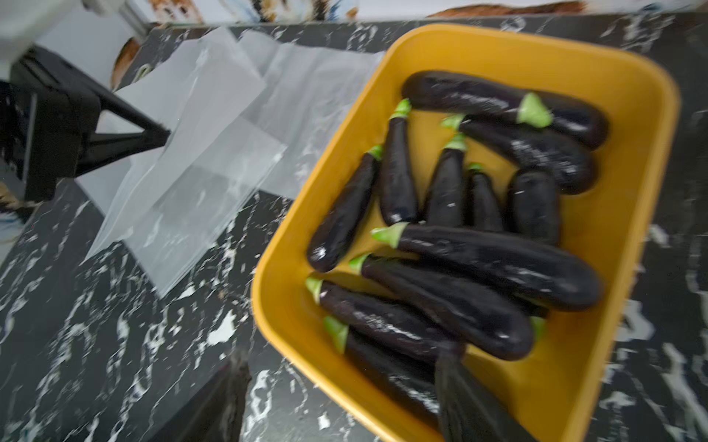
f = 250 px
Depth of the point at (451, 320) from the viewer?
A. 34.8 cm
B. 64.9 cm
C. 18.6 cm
C.
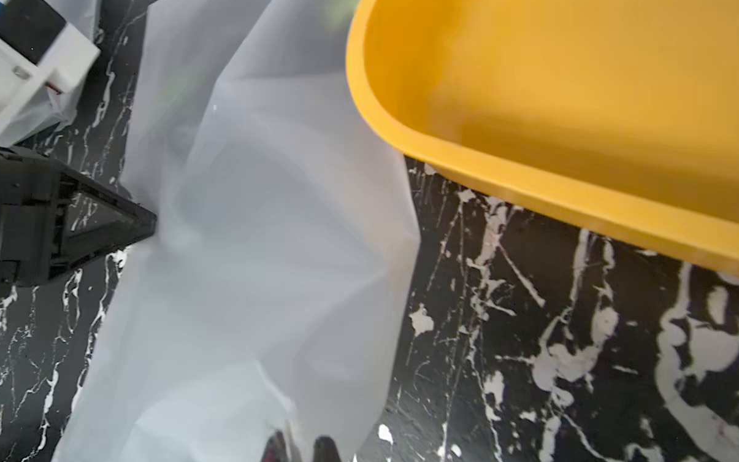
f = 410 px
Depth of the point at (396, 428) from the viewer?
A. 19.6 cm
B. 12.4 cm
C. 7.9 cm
A.
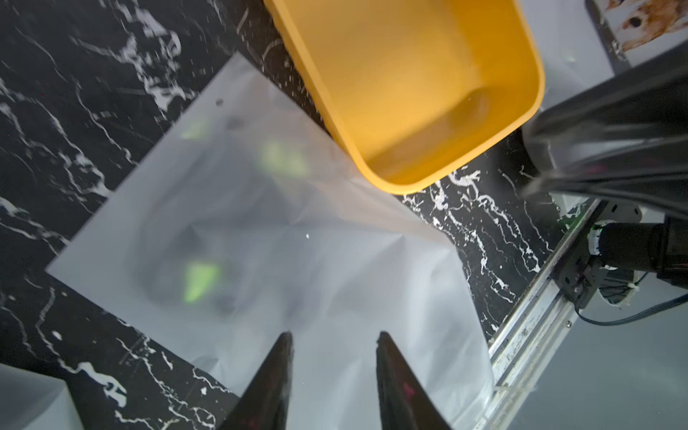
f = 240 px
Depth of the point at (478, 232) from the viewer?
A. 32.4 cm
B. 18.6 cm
A.
